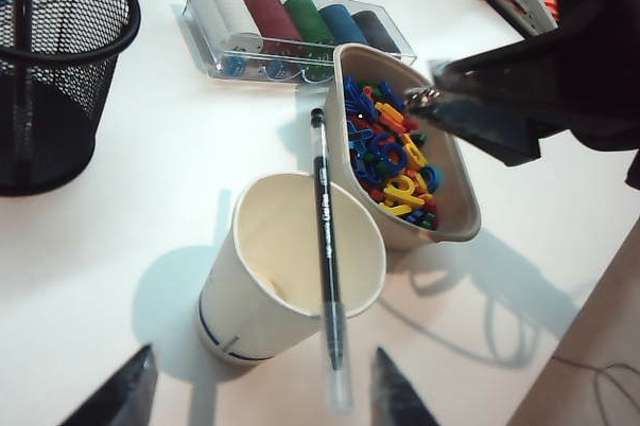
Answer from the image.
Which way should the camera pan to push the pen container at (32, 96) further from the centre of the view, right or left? right
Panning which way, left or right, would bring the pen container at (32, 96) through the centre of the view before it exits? left
